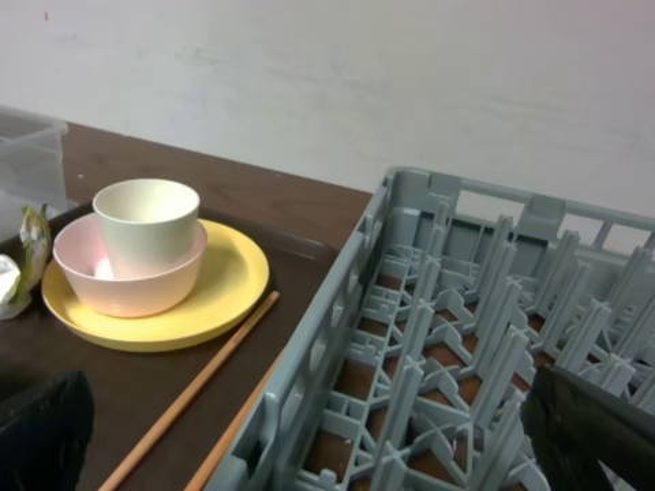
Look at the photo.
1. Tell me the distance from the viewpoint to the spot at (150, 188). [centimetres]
about 34.7 centimetres
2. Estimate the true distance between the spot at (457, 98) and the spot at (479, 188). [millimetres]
about 162 millimetres
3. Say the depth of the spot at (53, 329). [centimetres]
about 32.0 centimetres
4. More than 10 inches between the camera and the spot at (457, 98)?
yes
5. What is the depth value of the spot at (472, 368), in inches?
about 13.2 inches
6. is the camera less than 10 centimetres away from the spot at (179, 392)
no
